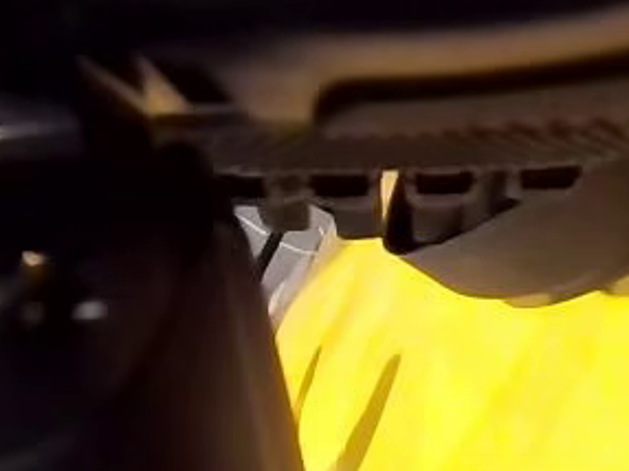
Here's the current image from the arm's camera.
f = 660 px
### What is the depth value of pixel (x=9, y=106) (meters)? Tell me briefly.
Estimated at 0.057 m.

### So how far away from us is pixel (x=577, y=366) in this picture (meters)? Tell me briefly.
0.184 m, roughly.

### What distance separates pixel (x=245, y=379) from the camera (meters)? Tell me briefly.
Somewhere near 0.062 m.

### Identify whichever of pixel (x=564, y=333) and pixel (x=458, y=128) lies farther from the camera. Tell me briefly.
Pixel (x=564, y=333) lies farther out.

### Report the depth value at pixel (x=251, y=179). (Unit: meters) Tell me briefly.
It's about 0.081 m away.

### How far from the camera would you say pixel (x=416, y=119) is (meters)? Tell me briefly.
Roughly 0.061 m from the viewpoint.

